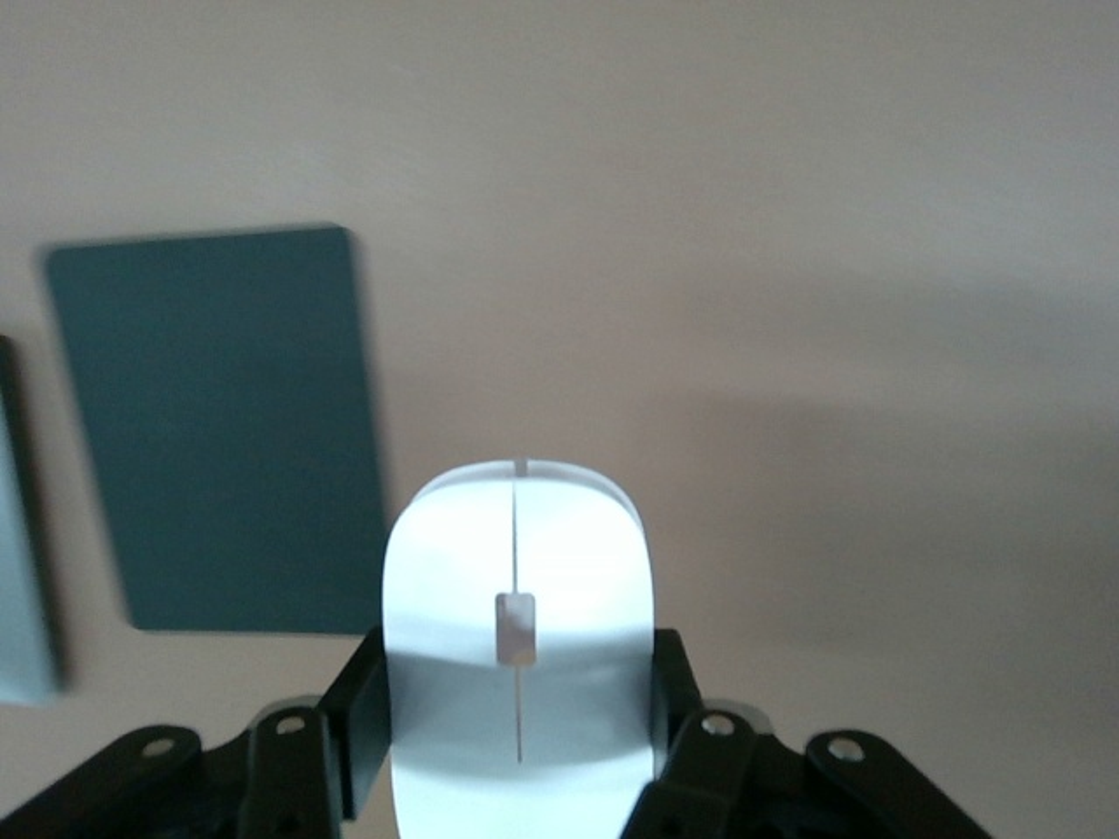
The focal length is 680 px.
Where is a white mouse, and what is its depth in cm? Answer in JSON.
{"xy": [518, 607], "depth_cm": 13.3}
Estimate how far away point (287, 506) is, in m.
0.341
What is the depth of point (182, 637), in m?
0.369
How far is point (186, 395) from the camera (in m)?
0.331
